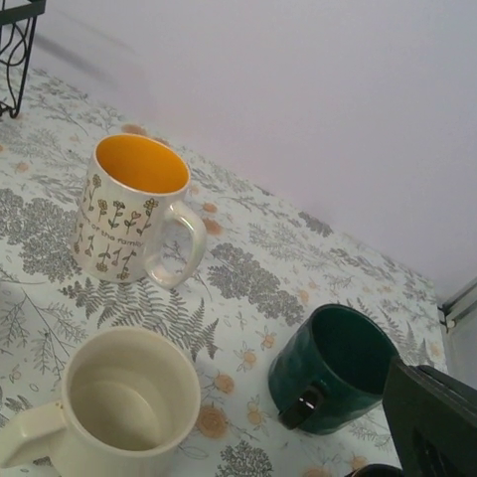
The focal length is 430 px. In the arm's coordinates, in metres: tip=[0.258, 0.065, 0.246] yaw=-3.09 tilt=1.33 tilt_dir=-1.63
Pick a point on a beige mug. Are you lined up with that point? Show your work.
Beige mug: at (130, 397)
Spot straight below the gripper: below the picture
Gap right in the picture ≈ 0.035 m
Gap up in the picture ≈ 0.126 m
Picture right, in the arm's axes = (cos(yaw), sin(yaw)) = (cos(-3.09), sin(-3.09)) = (-0.999, -0.052)
Picture up, in the arm's axes = (-sin(yaw), cos(yaw)) = (0.052, -0.999)
Move = gap right × picture right + gap up × picture up = 0.035 × (-0.999, -0.052) + 0.126 × (0.052, -0.999) = (-0.028, -0.128) m
Goal = tip + move = (0.258, 0.065) + (-0.028, -0.128) = (0.230, -0.063) m
Distance to move = √((-0.028)² + (-0.128)²) = 0.131 m
Lined up (within 0.02 m)? 0.131 ≥ 0.02, so no
